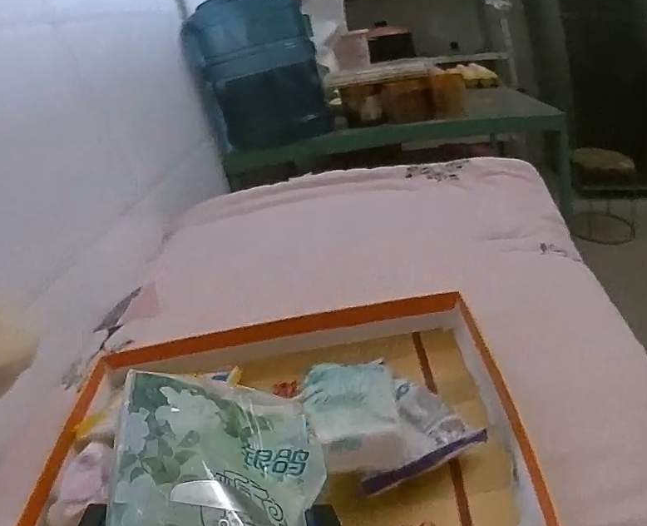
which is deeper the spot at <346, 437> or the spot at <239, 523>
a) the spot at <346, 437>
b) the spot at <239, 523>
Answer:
a)
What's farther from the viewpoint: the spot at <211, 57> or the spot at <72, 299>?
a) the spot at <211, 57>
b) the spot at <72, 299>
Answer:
a)
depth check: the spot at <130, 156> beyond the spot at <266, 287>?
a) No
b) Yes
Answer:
b)
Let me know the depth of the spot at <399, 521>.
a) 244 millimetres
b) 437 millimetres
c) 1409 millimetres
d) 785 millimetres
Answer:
a)
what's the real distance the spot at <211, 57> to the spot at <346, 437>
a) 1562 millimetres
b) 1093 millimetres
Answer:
b)
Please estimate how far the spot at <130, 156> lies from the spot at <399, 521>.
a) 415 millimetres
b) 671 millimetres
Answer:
b)
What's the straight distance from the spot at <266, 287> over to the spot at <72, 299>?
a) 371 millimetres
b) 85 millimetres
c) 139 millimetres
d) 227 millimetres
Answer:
d)
